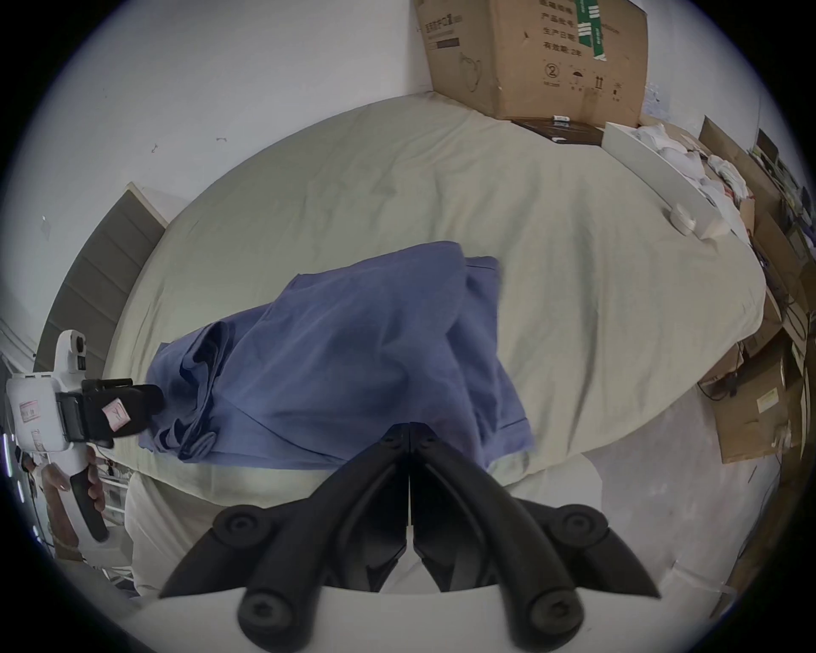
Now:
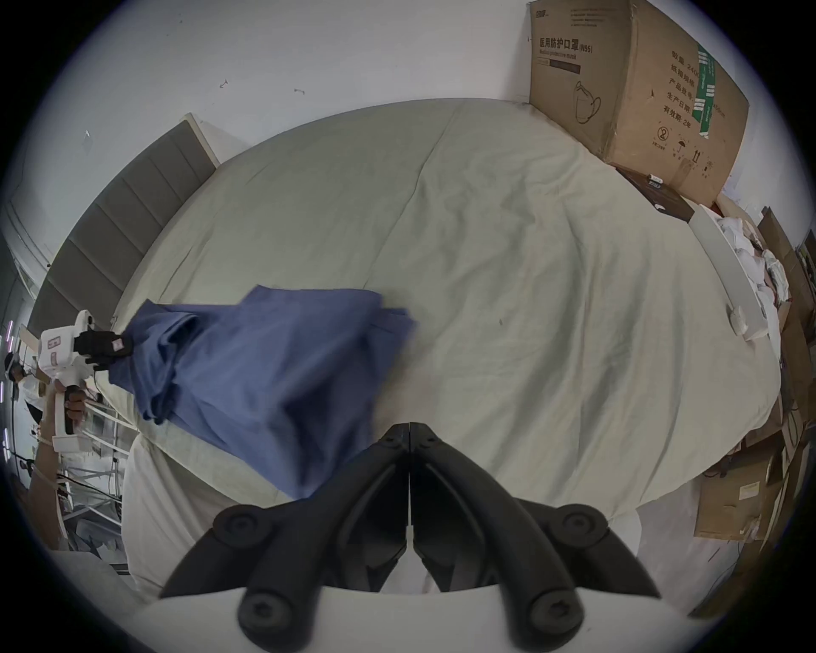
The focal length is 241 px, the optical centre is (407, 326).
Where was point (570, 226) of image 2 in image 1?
[435, 186]
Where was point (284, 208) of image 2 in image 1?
[211, 249]
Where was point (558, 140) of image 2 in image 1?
[449, 115]
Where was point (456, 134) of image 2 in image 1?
[348, 141]
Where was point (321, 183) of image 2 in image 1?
[237, 220]
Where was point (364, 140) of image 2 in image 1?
[274, 171]
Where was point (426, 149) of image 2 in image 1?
[318, 164]
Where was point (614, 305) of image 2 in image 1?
[480, 240]
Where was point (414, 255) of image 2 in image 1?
[290, 258]
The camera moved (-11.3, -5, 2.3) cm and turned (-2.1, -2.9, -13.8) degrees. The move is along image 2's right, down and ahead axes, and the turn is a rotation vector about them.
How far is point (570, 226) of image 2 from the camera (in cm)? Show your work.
Same point in image 1: (435, 186)
Lens distortion: too large to triangulate
Estimated depth ≈ 24.4 cm
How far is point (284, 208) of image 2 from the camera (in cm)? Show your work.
Same point in image 1: (211, 249)
Lens distortion: too large to triangulate
Estimated depth ≈ 34.6 cm
